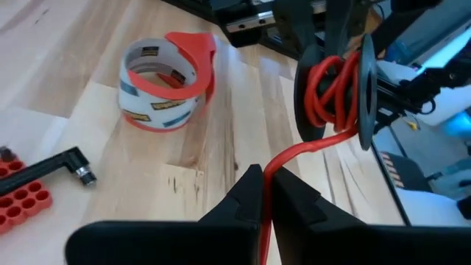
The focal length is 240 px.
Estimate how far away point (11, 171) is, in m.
0.16
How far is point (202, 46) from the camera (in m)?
0.27
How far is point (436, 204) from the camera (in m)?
0.57
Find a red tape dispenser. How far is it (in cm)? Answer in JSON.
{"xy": [159, 107], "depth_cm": 22.0}
